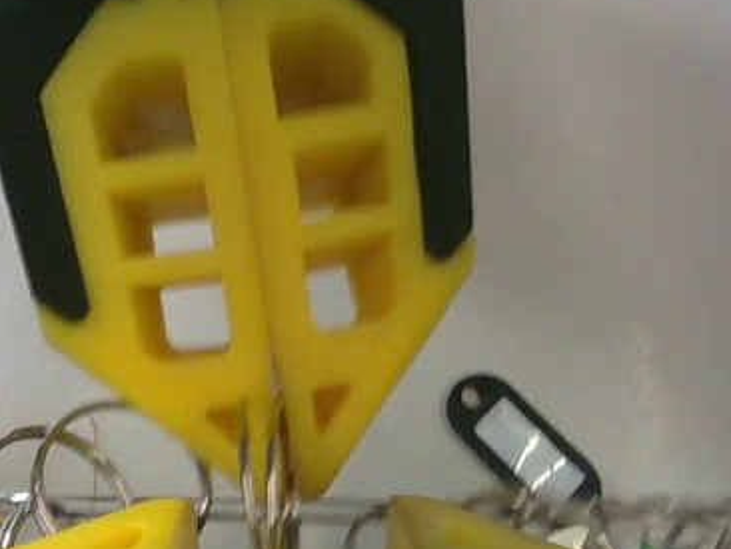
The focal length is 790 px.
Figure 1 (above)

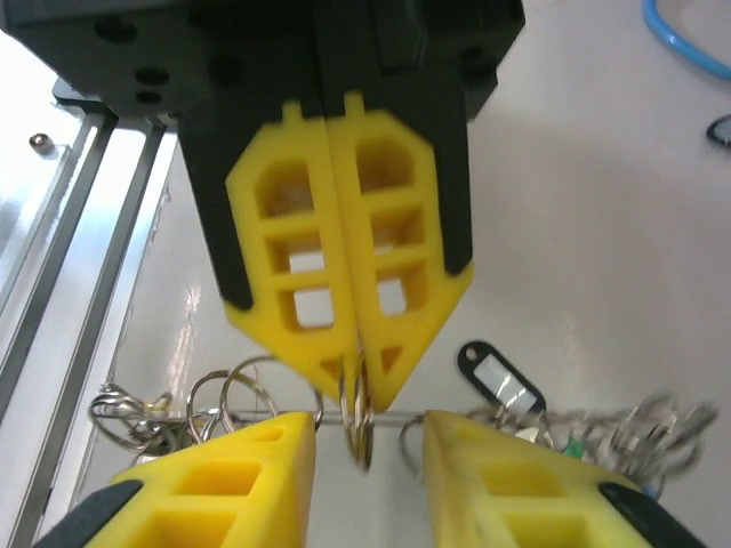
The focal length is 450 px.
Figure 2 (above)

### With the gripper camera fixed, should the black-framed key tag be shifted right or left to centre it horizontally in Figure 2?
left

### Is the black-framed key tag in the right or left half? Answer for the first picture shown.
right

